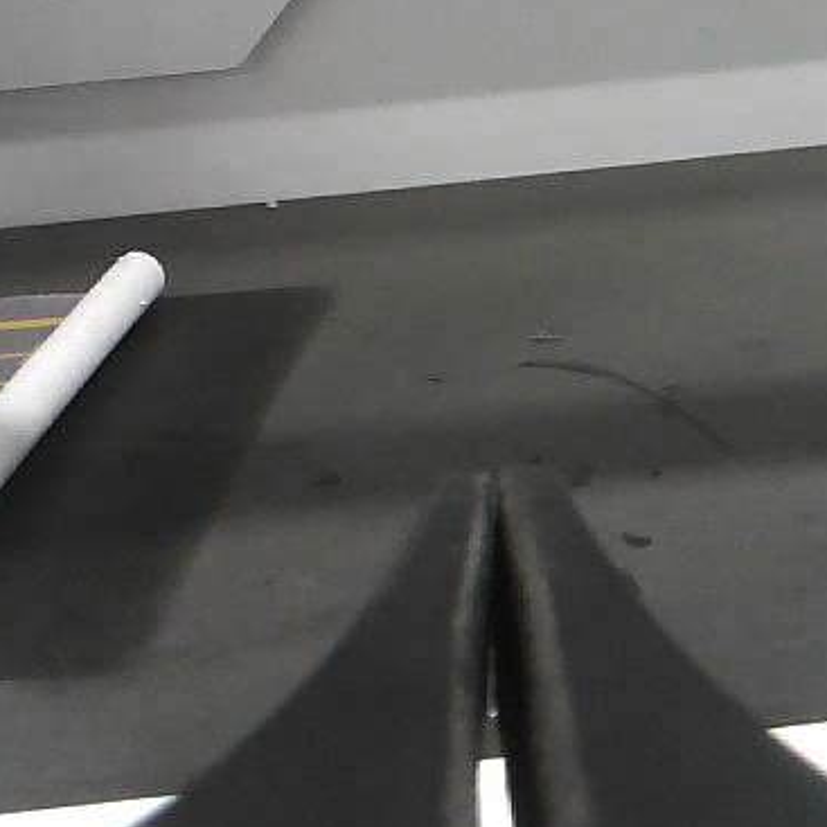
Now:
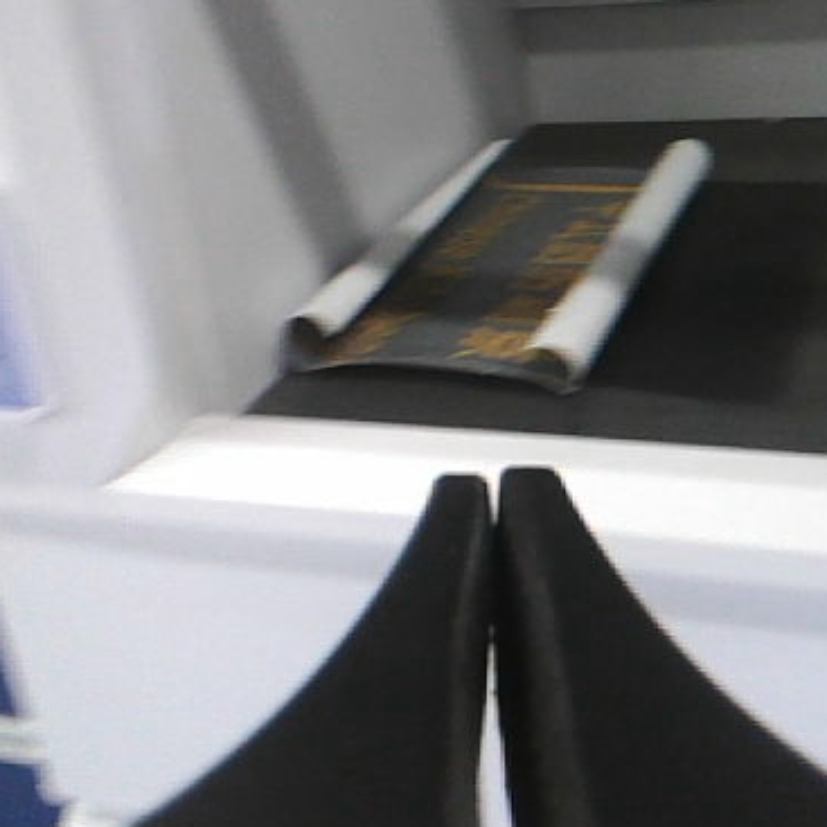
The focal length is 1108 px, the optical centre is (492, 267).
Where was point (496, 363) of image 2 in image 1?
out of view
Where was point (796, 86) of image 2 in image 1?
[296, 165]
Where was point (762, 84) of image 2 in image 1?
[258, 165]
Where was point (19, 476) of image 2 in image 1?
out of view
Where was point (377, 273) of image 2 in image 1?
out of view
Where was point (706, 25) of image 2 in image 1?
[184, 103]
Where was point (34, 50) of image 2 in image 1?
out of view
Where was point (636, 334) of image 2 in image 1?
out of view
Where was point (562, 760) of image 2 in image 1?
on the gripper
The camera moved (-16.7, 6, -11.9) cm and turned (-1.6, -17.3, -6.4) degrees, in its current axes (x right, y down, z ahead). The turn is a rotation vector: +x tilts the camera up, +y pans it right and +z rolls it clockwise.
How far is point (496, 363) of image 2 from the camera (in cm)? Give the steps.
In image 1: out of view, so can't triangulate
Depth by eye ≈ 61.6 cm
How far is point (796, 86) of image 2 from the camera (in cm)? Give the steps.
In image 1: (296, 165)
Lens distortion: small
With the camera's turn undone = (296, 165) rotated by (1.6, 17.3, 6.4) degrees = (647, 132)
Parallax in x = 647 - 796 = -149 px
Pixels from centre = 647 - 492 = 155 px
Depth = (focal length × move right - pixels from centre × move ahead) / parallax = (1108 × (-16.7) - 155 × (-11.9)) / (-149) = (-18503.6 - (-1844.5)) / (-149) = -16659.1 / (-149) = 111.8 cm
